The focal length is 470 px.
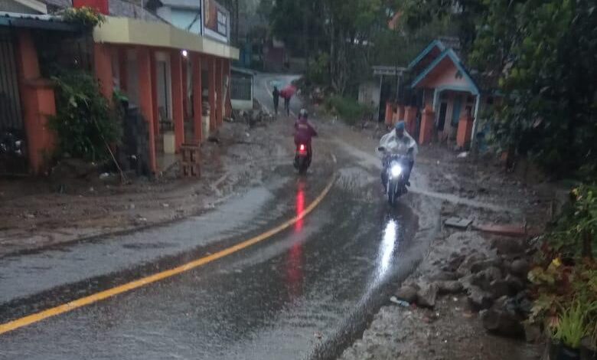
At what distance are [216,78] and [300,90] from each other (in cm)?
2239

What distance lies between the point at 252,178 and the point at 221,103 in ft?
34.0

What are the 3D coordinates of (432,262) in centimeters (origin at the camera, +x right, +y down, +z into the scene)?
(205, 125, 709)

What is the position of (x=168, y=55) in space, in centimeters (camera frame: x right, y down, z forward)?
(-479, -456, 1709)

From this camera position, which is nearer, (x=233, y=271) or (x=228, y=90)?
(x=233, y=271)

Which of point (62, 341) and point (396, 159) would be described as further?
point (396, 159)

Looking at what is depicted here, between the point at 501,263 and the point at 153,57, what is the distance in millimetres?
10641

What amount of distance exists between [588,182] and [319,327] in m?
5.06

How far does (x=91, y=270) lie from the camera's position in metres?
5.96

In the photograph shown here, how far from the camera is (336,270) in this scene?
259 inches

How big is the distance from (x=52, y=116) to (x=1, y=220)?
2.73 metres

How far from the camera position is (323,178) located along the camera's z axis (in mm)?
13141

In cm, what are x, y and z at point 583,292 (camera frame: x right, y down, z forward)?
(254, 100, 415)

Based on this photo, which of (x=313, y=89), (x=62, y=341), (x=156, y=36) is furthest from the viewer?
(x=313, y=89)

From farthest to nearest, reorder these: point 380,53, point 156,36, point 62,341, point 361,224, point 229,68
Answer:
point 380,53, point 229,68, point 156,36, point 361,224, point 62,341

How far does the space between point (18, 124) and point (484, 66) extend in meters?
11.7

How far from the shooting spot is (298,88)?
146 feet

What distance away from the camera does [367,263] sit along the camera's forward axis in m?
6.96

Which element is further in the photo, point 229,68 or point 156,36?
point 229,68

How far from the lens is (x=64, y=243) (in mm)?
6883

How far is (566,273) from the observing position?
15.3 feet

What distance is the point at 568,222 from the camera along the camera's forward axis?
6.11 meters

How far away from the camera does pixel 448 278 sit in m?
6.37
